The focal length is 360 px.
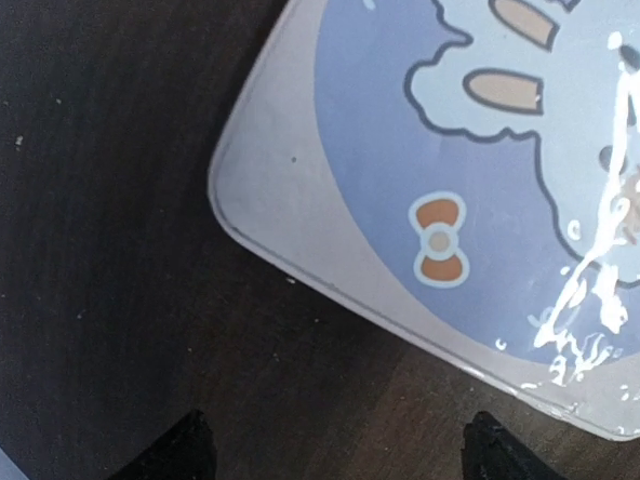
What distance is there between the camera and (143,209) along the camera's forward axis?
18.0 centimetres

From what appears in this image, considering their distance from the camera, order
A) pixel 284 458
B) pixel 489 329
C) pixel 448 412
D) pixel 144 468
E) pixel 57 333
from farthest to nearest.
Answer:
1. pixel 57 333
2. pixel 284 458
3. pixel 448 412
4. pixel 489 329
5. pixel 144 468

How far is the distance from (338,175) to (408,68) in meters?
0.03

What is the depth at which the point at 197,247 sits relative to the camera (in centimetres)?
17.4

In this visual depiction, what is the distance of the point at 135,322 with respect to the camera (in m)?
0.19

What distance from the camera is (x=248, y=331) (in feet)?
0.56

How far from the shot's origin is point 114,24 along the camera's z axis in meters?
0.18

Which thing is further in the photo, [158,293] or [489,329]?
[158,293]

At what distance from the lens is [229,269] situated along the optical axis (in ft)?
0.56

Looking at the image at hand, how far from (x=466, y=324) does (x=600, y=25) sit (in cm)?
9.4

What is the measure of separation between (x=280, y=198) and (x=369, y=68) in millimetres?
42

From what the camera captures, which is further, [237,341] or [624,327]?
[237,341]

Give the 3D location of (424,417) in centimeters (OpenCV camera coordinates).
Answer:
(5.0, 8.6, 15.6)

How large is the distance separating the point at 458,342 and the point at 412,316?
0.02 meters

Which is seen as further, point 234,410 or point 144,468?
point 234,410

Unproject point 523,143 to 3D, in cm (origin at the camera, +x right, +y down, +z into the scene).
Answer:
(5.1, -2.5, 7.9)

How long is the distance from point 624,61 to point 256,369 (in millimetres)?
194

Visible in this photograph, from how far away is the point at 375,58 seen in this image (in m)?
0.09

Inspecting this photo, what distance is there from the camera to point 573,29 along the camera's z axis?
0.230 ft

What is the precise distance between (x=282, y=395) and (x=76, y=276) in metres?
0.15

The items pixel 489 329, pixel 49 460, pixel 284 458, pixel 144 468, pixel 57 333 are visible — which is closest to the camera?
pixel 144 468

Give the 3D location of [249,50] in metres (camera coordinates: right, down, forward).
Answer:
(-0.035, -0.092, 0.159)

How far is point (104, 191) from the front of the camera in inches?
7.29
